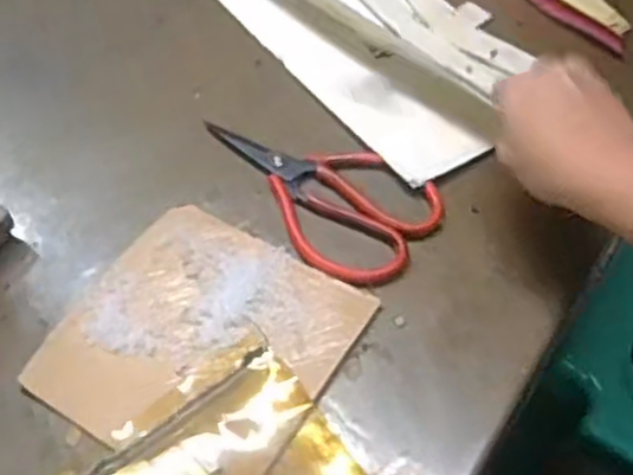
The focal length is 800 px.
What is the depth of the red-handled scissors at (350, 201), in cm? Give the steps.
Edges: (205, 123), (423, 241)
True size parallel to the image plane ≈ 16.6 cm
Size in the image = √((423 − 205)² + (241 − 123)²) = 248 px
Distance = focal length × true size / size in the image = 800 × 16.6 / 248 = 53.5 cm
